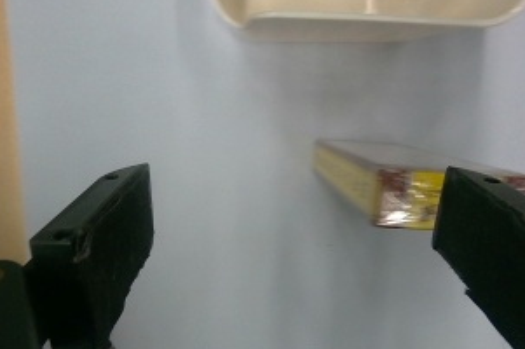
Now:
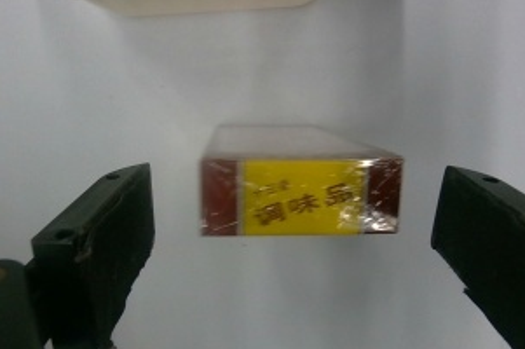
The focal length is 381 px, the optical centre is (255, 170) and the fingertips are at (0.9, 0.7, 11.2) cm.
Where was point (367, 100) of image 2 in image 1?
[445, 124]
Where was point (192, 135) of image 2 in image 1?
[293, 146]
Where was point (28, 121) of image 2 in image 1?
[150, 124]
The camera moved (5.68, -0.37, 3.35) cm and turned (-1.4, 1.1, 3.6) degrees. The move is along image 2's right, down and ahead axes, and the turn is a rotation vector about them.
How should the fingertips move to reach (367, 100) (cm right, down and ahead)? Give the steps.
Match in image 1: (445, 124)
Lens distortion: small
Without the rotation = (445, 124) rotated by (1.4, -1.1, -3.6) degrees = (433, 103)
Shift in x = 433 - 367 = 66 px
Pixels from centre = 433 - 255 = 178 px
Depth = (focal length * move right - pixels from centre * move ahead) / shift = (381 * 5.68 - 178 * 3.35) / 66 = (2164.08 - 596.3) / 66 = 1567.78 / 66 = 23.8 cm
Right of the camera = (x - centre x) * depth / focal length = (367 - 255) * 23.8 / 381 = 7.0 cm
Down from the camera = (y - centre y) * depth / focal length = (100 - 170) * 23.8 / 381 = -4.4 cm
From the fingertips = (right, down, depth) - fingertips = (7.0, -4.4, 23.8) - (0.9, 0.7, 11.2) = (6.1, -5.1, 12.6) cm
Between the fingers? no
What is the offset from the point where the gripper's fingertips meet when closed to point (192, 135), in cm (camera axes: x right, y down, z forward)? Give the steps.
Match in image 1: (293, 146)
Lens distortion: small
Without the rotation = (293, 146) rotated by (1.4, -1.1, -3.6) degrees = (284, 135)
Shift in x = 284 - 192 = 92 px
Pixels from centre = 284 - 255 = 29 px
Depth = (focal length * move right - pixels from centre * move ahead) / shift = (381 * 5.68 - 29 * 3.35) / 92 = (2164.08 - 97.15) / 92 = 2066.93 / 92 = 22.5 cm
Right of the camera = (x - centre x) * depth / focal length = (192 - 255) * 22.5 / 381 = -3.7 cm
Down from the camera = (y - centre y) * depth / focal length = (135 - 170) * 22.5 / 381 = -2.1 cm
From the fingertips = (right, down, depth) - fingertips = (-3.7, -2.1, 22.5) - (0.9, 0.7, 11.2) = (-4.6, -2.8, 11.3) cm
Between the fingers? no
